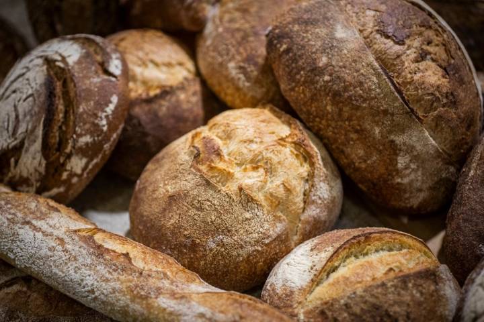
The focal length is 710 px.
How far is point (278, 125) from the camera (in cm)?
70.5
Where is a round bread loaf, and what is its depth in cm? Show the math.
Location: (236, 196)
Opposite edges: (132, 233), (331, 162)
Size in the image = sqrt((331 - 132)**2 + (233 - 162)**2) = 211 px
Real size ~ 20.0 cm
Depth = focal length * real size / size in the image = 710 * 20.0 / 211 = 67.3 cm
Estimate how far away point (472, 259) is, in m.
0.626
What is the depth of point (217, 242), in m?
0.650
